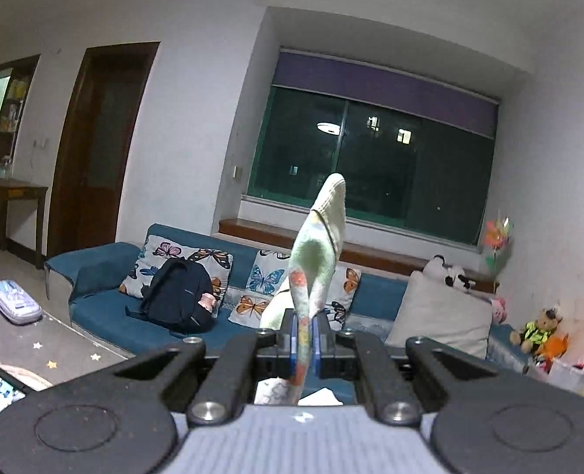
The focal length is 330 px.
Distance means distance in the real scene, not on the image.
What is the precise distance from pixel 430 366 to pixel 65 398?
0.275 ft

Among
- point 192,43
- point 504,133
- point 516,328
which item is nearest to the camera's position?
point 516,328

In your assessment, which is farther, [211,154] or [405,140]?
[405,140]

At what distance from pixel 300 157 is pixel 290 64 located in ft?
2.85

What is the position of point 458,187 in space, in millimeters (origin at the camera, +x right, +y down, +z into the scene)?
(1405, -425, 2479)

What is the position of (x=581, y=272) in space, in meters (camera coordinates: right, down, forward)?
(1.425, 0.177, 1.118)

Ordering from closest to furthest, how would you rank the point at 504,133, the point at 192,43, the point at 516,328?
the point at 516,328 → the point at 192,43 → the point at 504,133

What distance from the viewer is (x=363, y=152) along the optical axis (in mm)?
2594

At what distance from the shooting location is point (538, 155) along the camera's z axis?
166.8 cm

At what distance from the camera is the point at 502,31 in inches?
66.04

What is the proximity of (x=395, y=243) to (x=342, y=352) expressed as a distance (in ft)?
8.09

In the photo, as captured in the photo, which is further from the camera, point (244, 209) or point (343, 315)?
point (244, 209)

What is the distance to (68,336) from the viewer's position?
0.60 metres

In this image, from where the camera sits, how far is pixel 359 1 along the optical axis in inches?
70.55

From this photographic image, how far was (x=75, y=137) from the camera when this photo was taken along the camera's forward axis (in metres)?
2.24

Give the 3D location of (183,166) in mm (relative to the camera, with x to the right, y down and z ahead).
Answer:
(-732, -474, 2064)

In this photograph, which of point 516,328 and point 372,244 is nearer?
point 516,328

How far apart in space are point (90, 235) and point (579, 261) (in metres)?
3.34

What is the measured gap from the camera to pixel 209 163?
204.9cm

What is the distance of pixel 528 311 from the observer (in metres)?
1.53

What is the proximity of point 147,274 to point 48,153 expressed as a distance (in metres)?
1.69

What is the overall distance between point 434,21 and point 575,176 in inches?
55.04

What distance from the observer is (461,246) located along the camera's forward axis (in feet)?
7.84
